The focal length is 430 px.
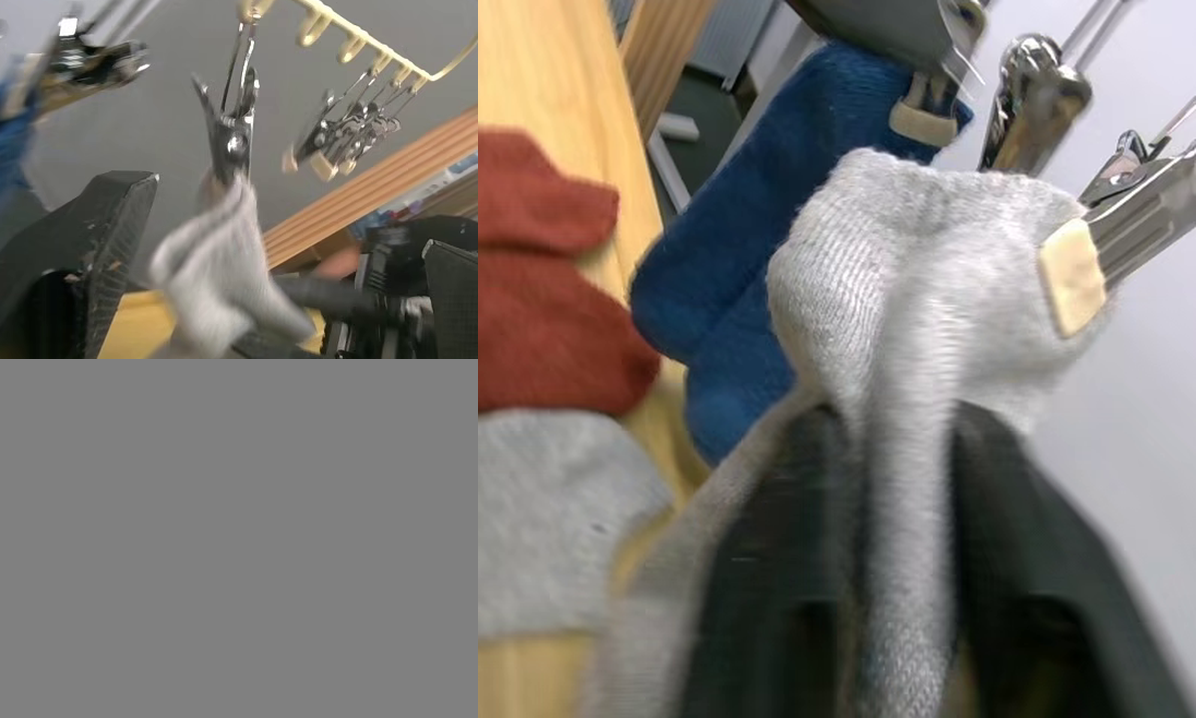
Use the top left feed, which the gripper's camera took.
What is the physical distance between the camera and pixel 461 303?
0.09 m

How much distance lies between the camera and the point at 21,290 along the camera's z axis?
60mm

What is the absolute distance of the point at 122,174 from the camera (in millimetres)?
94

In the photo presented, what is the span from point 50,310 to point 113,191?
0.03m

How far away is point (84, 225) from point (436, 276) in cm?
8.1

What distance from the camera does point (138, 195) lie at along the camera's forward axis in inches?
3.39

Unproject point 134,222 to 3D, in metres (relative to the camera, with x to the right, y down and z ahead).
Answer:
(-0.020, 0.008, 0.084)

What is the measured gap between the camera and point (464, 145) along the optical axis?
1.797 ft

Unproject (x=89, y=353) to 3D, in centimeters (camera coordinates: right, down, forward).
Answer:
(-2.4, 2.8, 7.0)

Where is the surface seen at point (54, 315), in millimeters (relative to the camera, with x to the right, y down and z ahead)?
(-27, 20, 64)

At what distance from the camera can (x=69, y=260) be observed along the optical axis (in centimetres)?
6.4

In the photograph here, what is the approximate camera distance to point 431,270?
10.5cm

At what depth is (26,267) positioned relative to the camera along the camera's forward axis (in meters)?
0.06

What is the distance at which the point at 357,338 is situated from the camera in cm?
17.3
